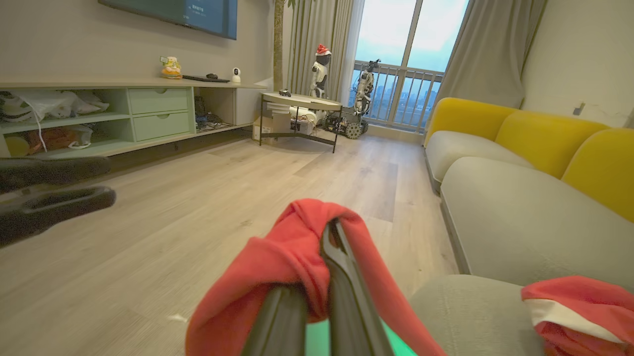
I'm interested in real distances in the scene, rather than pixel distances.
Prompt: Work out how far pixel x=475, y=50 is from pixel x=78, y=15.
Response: Around 3.784 m, point to point.

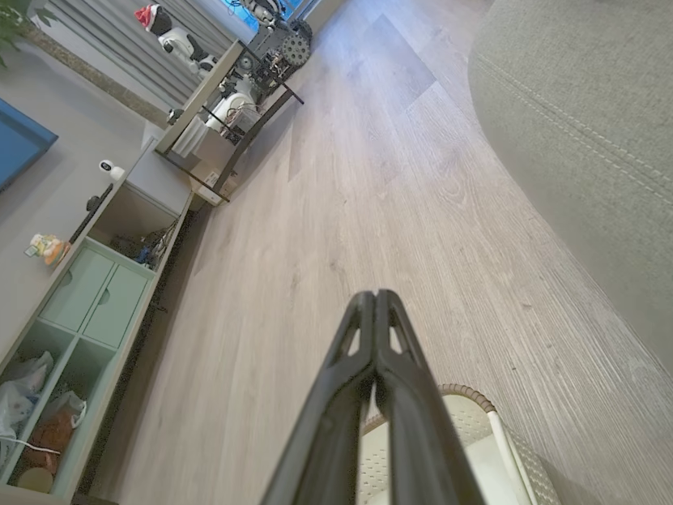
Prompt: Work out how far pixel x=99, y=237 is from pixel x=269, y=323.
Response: Around 1.611 m, point to point.

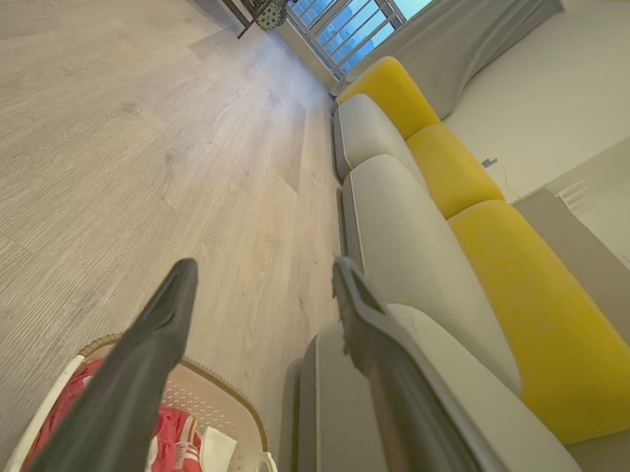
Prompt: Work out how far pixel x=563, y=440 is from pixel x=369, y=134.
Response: Around 1.630 m, point to point.

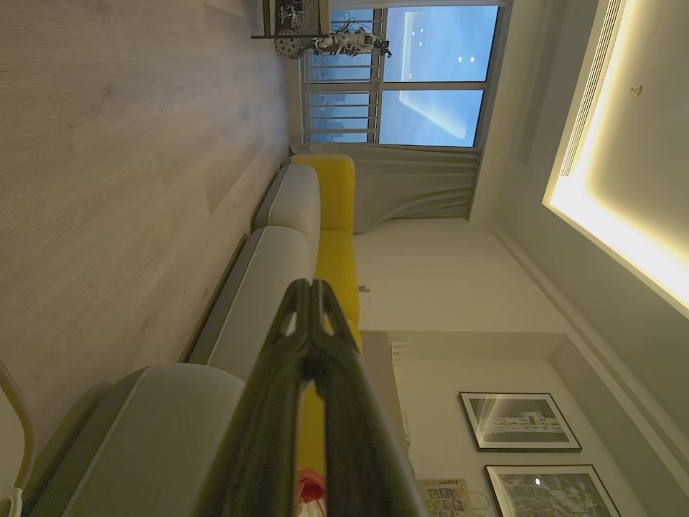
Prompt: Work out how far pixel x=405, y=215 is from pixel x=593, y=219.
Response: Around 1.796 m, point to point.

